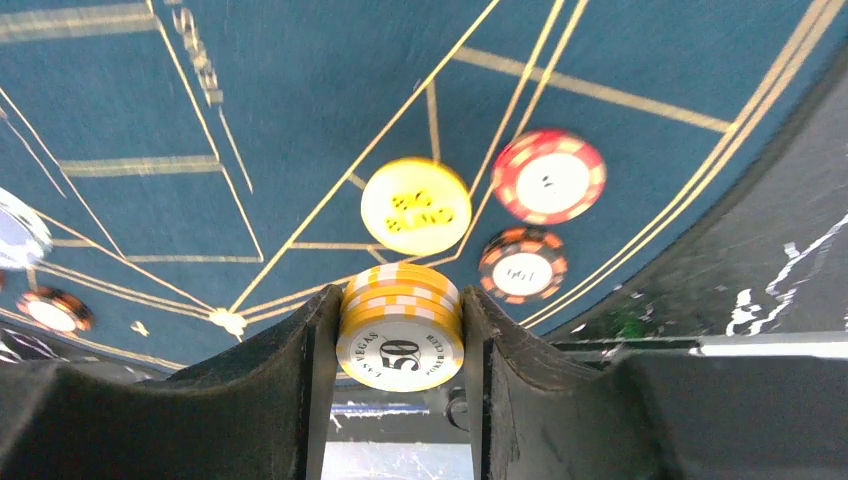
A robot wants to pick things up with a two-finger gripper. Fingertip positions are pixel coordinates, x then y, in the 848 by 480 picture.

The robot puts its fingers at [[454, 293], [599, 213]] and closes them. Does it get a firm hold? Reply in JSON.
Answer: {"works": true}

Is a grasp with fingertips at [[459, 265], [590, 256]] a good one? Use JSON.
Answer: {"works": true}

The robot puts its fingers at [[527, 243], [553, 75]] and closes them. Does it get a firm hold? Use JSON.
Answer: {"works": false, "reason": "blocked"}

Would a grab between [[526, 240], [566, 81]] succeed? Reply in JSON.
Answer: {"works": false, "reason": "blocked"}

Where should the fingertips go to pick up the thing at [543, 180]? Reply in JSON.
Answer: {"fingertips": [[469, 187], [629, 154]]}

